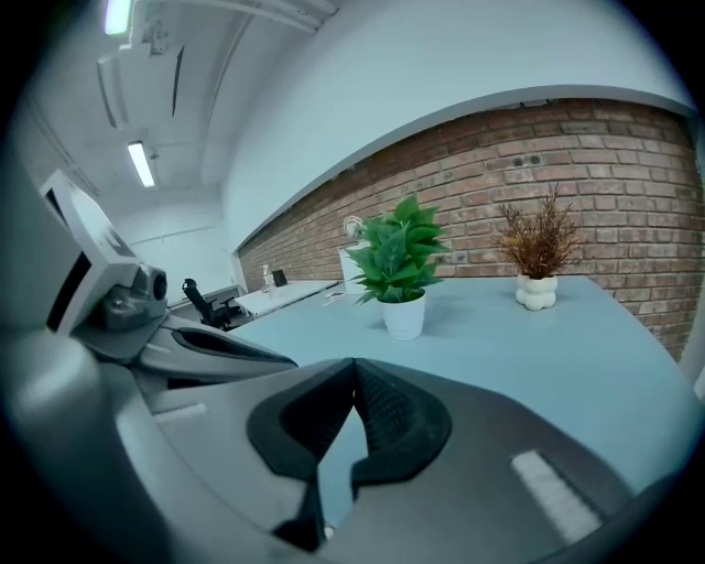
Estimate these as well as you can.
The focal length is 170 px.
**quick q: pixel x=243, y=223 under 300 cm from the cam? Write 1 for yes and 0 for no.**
1

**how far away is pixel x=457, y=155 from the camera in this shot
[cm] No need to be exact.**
51 cm

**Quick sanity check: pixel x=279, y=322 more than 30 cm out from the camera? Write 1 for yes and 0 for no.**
1

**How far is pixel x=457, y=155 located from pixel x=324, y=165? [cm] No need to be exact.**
66 cm

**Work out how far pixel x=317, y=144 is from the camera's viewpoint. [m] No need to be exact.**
0.79 m

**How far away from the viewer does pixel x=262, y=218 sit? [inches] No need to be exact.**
59 in

